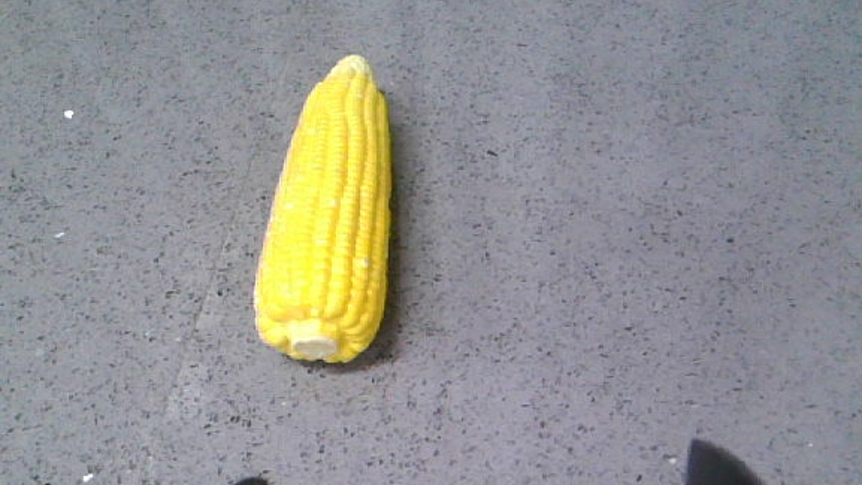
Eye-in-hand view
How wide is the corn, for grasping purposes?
4.8cm or so.
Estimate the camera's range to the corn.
Estimated at 28.3cm.
